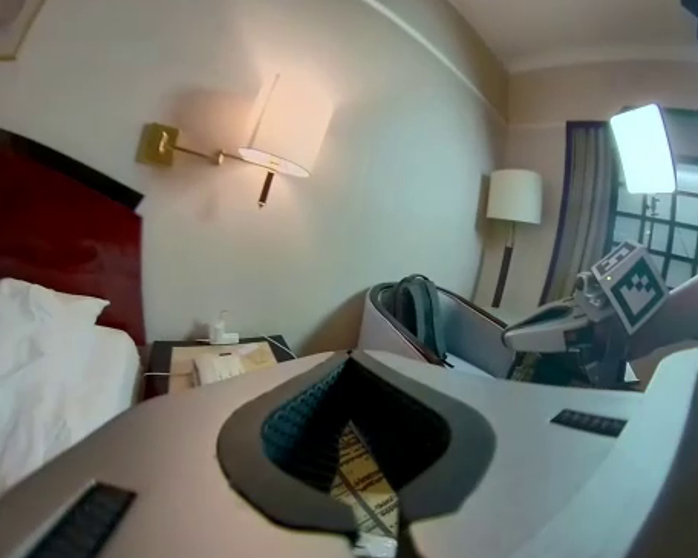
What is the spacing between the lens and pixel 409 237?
4.260 feet

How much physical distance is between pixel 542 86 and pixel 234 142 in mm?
2731

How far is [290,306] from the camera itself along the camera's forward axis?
100.4cm

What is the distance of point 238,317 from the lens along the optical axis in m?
0.885

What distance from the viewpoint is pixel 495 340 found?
112.7 centimetres

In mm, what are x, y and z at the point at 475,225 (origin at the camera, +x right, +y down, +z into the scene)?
(1043, -409, 1732)

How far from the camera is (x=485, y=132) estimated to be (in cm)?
149.2

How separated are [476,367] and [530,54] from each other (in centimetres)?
274.0

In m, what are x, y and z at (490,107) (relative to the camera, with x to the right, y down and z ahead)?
(1.249, -1.419, 1.459)

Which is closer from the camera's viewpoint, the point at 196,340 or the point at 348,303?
the point at 196,340

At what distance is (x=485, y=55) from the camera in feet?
4.121

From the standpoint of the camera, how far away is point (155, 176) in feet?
1.827

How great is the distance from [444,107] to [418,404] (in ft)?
5.429

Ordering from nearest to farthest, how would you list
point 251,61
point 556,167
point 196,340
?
1. point 251,61
2. point 196,340
3. point 556,167

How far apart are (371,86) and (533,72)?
2.123 m

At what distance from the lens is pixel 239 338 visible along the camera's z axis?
89.9 centimetres

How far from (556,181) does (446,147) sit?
1193mm

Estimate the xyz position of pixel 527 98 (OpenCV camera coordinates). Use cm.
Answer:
(178.6, -166.9, 148.5)

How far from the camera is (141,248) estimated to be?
0.608 m

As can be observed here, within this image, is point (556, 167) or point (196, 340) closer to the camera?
point (196, 340)

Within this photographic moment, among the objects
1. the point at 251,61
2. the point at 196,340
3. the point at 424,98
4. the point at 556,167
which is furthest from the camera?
the point at 556,167

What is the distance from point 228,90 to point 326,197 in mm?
557

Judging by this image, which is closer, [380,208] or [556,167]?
[380,208]
